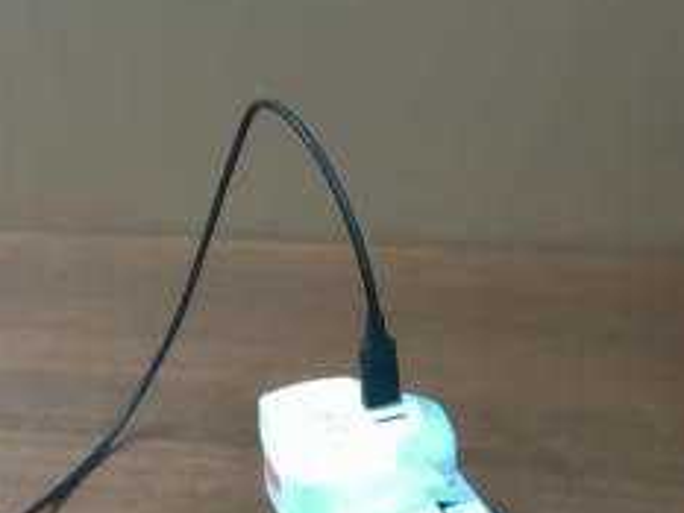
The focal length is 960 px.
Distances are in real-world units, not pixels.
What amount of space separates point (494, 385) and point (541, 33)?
0.23 m

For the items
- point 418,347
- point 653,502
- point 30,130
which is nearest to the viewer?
point 653,502

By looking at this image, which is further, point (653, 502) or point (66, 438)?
point (66, 438)

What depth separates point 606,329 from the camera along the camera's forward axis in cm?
53.5

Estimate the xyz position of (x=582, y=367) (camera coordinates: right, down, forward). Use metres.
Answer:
(0.126, 0.059, 0.499)

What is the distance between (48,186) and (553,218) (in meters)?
0.35

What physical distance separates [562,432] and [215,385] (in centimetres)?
17.3

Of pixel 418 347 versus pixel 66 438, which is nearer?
pixel 66 438

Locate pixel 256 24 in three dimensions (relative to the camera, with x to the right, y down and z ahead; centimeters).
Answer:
(-5.3, -14.5, 60.2)

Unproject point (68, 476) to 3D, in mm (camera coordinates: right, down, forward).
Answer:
(-121, 98, 421)

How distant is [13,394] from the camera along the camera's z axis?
19.03 inches

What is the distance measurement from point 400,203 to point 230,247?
0.12 m

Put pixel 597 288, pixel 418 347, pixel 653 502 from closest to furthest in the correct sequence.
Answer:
pixel 653 502
pixel 418 347
pixel 597 288

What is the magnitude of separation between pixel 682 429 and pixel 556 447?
0.06 m

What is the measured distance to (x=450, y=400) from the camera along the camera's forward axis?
1.549 feet

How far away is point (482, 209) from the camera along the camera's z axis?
0.64 meters

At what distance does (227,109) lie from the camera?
0.63m

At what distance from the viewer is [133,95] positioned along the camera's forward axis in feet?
2.07

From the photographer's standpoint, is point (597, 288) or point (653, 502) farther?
point (597, 288)

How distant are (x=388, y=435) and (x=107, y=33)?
38.0 centimetres

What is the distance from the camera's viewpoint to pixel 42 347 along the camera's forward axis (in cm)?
52.8

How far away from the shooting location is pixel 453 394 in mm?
478

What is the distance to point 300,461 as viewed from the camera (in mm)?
340
